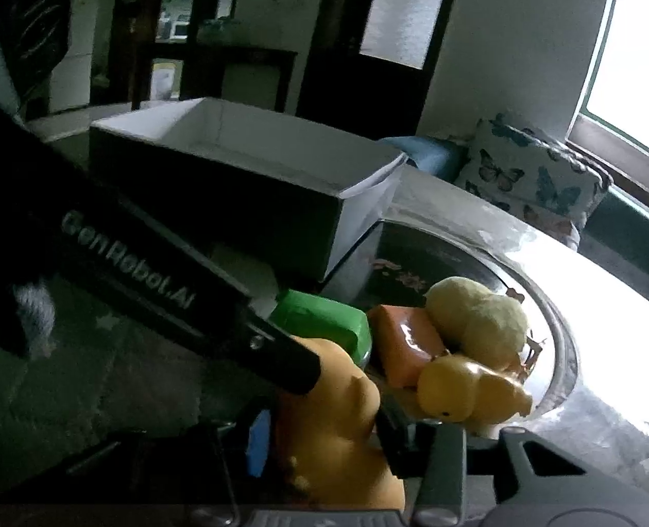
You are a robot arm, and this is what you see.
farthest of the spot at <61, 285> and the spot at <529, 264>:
The spot at <529, 264>
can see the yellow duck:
YES
